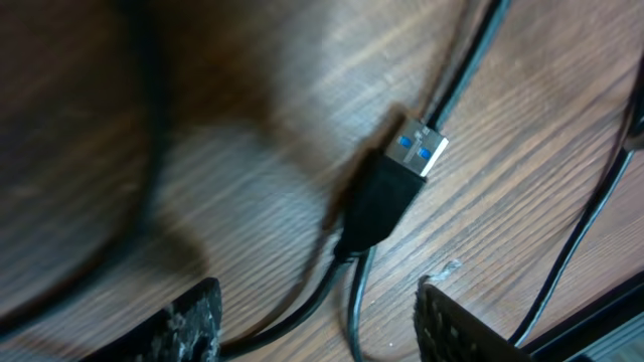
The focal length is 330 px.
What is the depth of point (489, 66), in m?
0.091
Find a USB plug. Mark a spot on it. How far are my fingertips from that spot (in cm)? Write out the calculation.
Where the fingertips would meet: at (319, 297), depth ≈ 9.5 cm
USB plug: at (385, 186), depth ≈ 9.4 cm
Ahead = object depth − fingertip depth = 9.4 − 9.5 = -0.1 cm
Right of the fingertips ≈ 1.9 cm
Down from the fingertips ≈ -3.2 cm
Distance = √(ahead² + right² + down²) = √((-0.1)² + 1.9² + (-3.2)²) = 3.7 cm
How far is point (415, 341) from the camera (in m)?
0.177
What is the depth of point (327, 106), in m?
0.082
